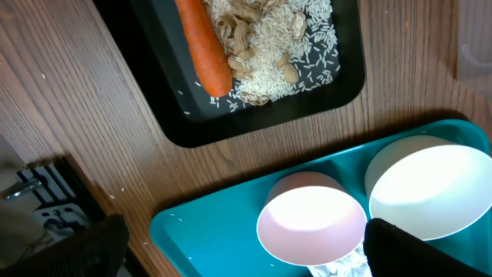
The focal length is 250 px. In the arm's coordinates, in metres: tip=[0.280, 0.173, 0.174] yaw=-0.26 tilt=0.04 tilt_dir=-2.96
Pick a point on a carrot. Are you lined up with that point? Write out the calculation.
Carrot: pixel (209, 58)
Going straight down, the gripper lands at: (252, 93)
Error right in the picture: about -0.038 m
Error up in the picture: about 0.037 m
Picture right, in the arm's axes = (cos(yaw), sin(yaw)) = (cos(-0.26), sin(-0.26)) = (0.966, -0.257)
Picture up, in the arm's axes = (-sin(yaw), cos(yaw)) = (0.257, 0.966)
Move = error right * picture right + error up * picture up = -0.038 * (0.966, -0.257) + 0.037 * (0.257, 0.966) = (-0.027, 0.046) m
Target = tip + move = (0.280, 0.173) + (-0.027, 0.046) = (0.253, 0.219) m
Length of the move = sqrt((-0.027)^2 + 0.046^2) = 0.053 m
Lined up (within 0.02 m)? 0.053 >= 0.02, so no
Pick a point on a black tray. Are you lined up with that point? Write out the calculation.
Black tray: pixel (142, 20)
Going straight down, the gripper lands at: (252, 93)
Error right in the picture: about -0.101 m
Error up in the picture: about 0.065 m
Picture right, in the arm's axes = (cos(yaw), sin(yaw)) = (cos(-0.26), sin(-0.26)) = (0.966, -0.257)
Picture up, in the arm's axes = (-sin(yaw), cos(yaw)) = (0.257, 0.966)
Move = error right * picture right + error up * picture up = -0.101 * (0.966, -0.257) + 0.065 * (0.257, 0.966) = (-0.081, 0.089) m
Target = tip + move = (0.280, 0.173) + (-0.081, 0.089) = (0.199, 0.262) m
Length of the move = sqrt((-0.081)^2 + 0.089^2) = 0.120 m
Lined up (within 0.02 m)? 0.120 >= 0.02, so no
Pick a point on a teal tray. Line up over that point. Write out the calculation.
Teal tray: pixel (204, 230)
Going straight down, the gripper lands at: (252, 93)
Error right in the picture: about -0.064 m
Error up in the picture: about -0.200 m
Picture right, in the arm's axes = (cos(yaw), sin(yaw)) = (cos(-0.26), sin(-0.26)) = (0.966, -0.257)
Picture up, in the arm's axes = (-sin(yaw), cos(yaw)) = (0.257, 0.966)
Move = error right * picture right + error up * picture up = -0.064 * (0.966, -0.257) + (-0.200) * (0.257, 0.966) = (-0.113, -0.177) m
Target = tip + move = (0.280, 0.173) + (-0.113, -0.177) = (0.167, -0.004) m
Length of the move = sqrt((-0.113)^2 + (-0.177)^2) = 0.210 m
Already lined up (within 0.02 m)? 0.210 >= 0.02, so no
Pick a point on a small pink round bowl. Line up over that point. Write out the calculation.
Small pink round bowl: pixel (311, 219)
Going straight down, the gripper lands at: (252, 93)
Error right in the picture: about 0.080 m
Error up in the picture: about -0.166 m
Picture right, in the arm's axes = (cos(yaw), sin(yaw)) = (cos(-0.26), sin(-0.26)) = (0.966, -0.257)
Picture up, in the arm's axes = (-sin(yaw), cos(yaw)) = (0.257, 0.966)
Move = error right * picture right + error up * picture up = 0.080 * (0.966, -0.257) + (-0.166) * (0.257, 0.966) = (0.035, -0.181) m
Target = tip + move = (0.280, 0.173) + (0.035, -0.181) = (0.315, -0.008) m
Length of the move = sqrt(0.035^2 + (-0.181)^2) = 0.184 m
Already lined up (within 0.02 m)? 0.184 >= 0.02, so no
